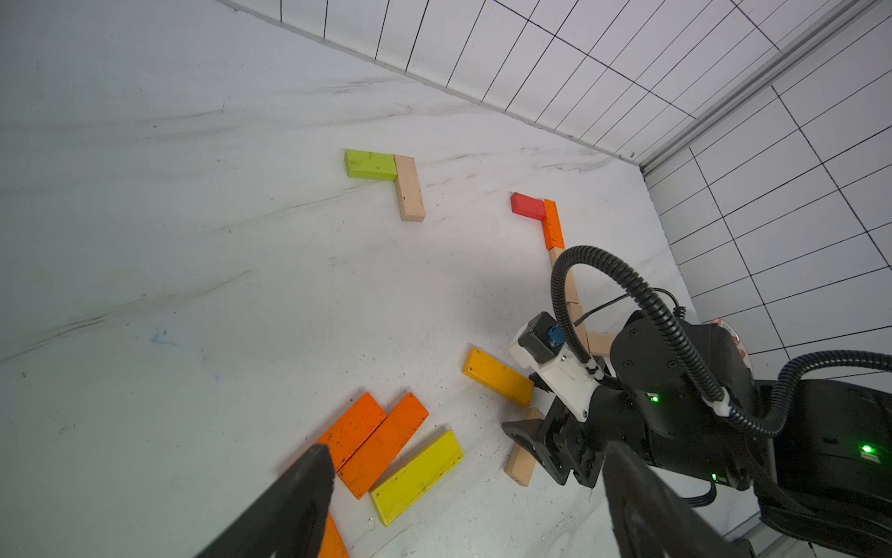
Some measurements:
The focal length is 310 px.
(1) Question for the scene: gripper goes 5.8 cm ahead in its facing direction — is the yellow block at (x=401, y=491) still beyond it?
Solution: Yep
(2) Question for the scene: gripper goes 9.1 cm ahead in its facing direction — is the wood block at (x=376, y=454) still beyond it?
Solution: Yep
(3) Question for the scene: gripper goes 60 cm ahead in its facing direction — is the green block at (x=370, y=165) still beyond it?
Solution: Nope
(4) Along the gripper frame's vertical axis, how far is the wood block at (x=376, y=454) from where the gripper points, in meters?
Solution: The up/down move of the end effector in its own frame that lines it up with the wood block at (x=376, y=454) is 0.170 m down.
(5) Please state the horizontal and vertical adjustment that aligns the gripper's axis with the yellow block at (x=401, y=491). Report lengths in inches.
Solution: Move the gripper 2.1 in to the left and 7.7 in down.
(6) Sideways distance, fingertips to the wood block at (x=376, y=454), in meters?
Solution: Best guess: 0.076 m to the left.
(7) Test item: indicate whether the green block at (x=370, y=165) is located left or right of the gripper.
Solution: Easy: left.
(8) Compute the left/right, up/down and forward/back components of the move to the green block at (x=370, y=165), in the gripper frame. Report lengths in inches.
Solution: Using the gripper's own axes, the move from the fingertips to the green block at (x=370, y=165) is 4.4 in to the left, 1.2 in up and 13.6 in forward.
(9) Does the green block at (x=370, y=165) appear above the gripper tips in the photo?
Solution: Yep.
